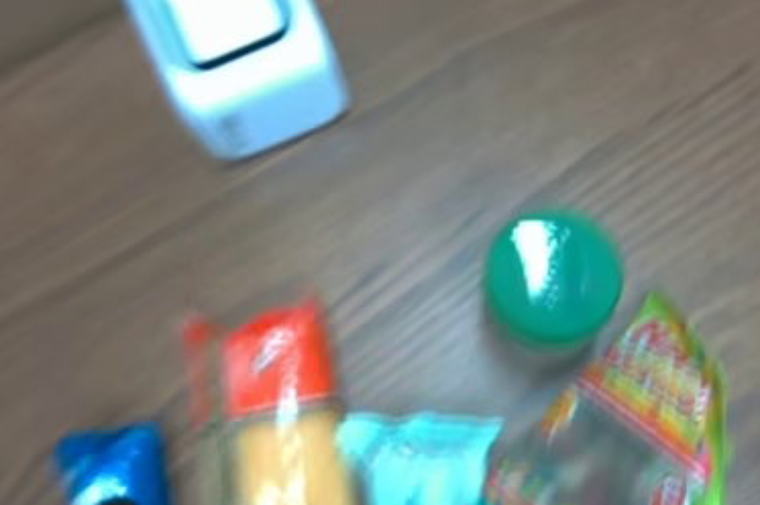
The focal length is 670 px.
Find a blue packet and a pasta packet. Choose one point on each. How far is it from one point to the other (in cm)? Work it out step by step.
Blue packet: at (111, 461), depth ≈ 35.4 cm
Pasta packet: at (600, 483), depth ≈ 32.4 cm
Difference across the image ≈ 25.6 cm
Depth difference = 35.4 - 32.4 = 3.0 cm
Straight-line distance = √(difference across the image² + depth difference²) = √(25.6² + 3.0²) = 25.8 cm
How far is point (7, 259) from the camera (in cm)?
42.3
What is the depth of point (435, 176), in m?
0.415
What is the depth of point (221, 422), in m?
0.358
